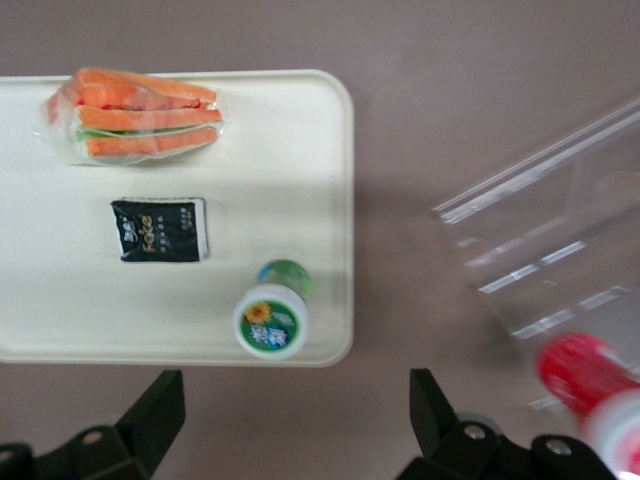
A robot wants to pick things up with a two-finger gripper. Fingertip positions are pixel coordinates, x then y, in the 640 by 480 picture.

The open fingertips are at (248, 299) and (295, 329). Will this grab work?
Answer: No

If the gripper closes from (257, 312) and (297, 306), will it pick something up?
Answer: No

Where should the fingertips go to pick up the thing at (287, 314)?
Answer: [[230, 292], [321, 323]]

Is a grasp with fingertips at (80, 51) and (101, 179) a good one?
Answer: Yes

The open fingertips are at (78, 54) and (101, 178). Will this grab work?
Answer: Yes

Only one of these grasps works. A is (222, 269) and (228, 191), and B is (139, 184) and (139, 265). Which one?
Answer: B

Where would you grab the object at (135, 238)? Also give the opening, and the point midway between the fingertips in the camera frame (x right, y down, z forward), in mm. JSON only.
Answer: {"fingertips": [[170, 186], [172, 265]], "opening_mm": 73, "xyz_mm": [-137, -12, 346]}

